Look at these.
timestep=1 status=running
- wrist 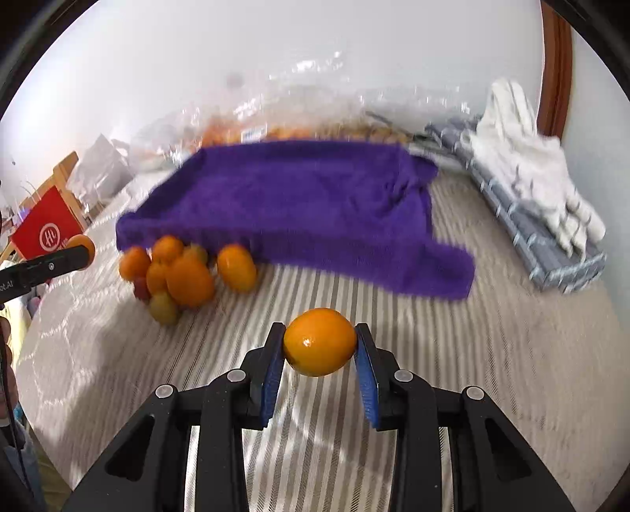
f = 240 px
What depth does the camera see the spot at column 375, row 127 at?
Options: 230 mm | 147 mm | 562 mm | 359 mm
359 mm
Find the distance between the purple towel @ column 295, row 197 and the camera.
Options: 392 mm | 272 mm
272 mm
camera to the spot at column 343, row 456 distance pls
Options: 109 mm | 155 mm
109 mm
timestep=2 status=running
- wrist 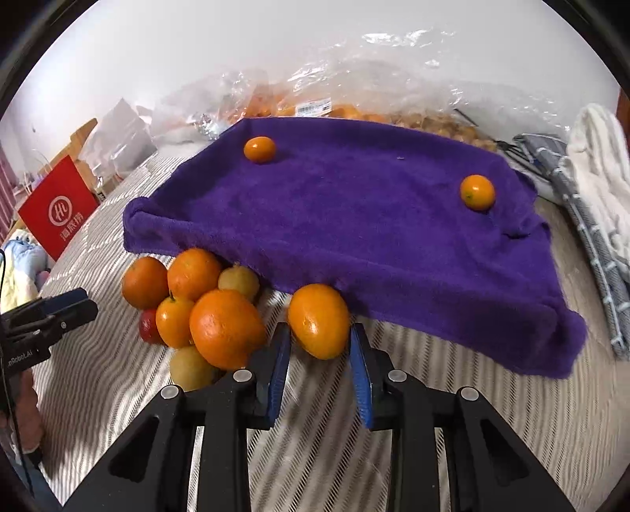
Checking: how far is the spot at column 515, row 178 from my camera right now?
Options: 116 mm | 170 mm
170 mm
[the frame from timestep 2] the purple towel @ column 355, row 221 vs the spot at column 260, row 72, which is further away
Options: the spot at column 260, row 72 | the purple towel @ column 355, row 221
the spot at column 260, row 72
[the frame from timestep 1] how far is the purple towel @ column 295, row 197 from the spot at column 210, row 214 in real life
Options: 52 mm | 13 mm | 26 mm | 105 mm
105 mm
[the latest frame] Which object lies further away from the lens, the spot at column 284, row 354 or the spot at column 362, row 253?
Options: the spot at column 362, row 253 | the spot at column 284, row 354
the spot at column 362, row 253
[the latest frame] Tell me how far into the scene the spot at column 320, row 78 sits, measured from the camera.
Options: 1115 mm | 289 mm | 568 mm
289 mm
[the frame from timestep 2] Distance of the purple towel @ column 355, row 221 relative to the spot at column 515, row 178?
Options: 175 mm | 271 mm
175 mm
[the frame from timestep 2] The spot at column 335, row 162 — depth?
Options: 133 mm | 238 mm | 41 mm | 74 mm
238 mm
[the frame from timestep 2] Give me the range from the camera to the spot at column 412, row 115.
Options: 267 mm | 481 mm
267 mm
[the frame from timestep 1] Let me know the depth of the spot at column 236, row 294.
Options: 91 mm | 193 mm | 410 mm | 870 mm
193 mm
